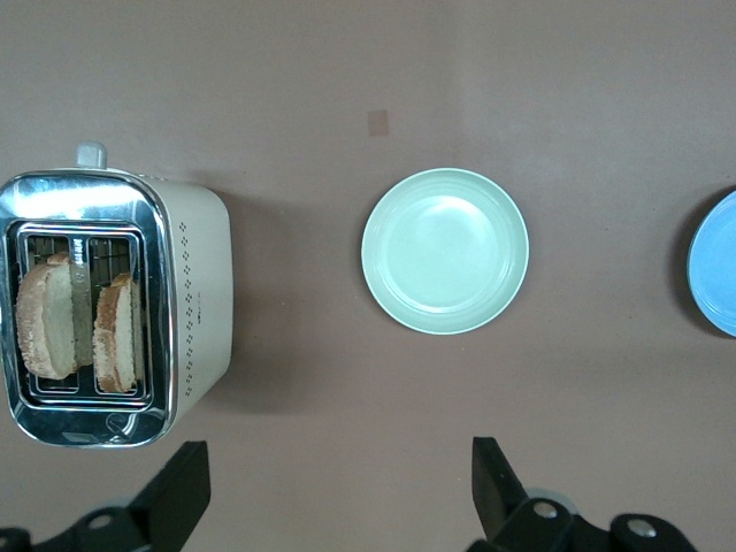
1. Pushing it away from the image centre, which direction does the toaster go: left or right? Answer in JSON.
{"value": "left"}
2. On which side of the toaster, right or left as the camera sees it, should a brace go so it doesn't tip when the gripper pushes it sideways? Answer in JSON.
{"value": "left"}
